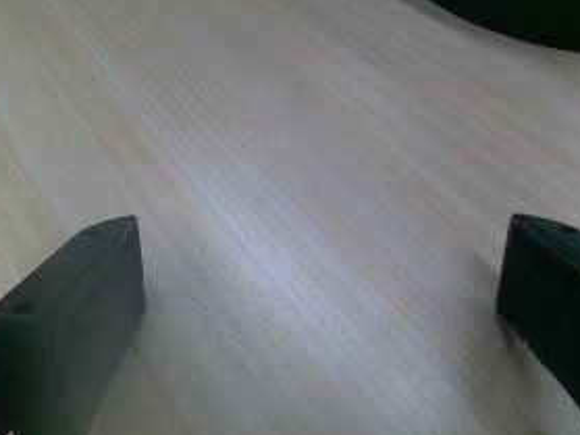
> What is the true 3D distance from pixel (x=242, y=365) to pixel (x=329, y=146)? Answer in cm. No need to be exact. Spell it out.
six centimetres
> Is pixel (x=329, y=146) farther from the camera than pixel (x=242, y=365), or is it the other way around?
pixel (x=329, y=146)
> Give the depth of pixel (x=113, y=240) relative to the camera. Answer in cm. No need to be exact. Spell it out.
eight centimetres
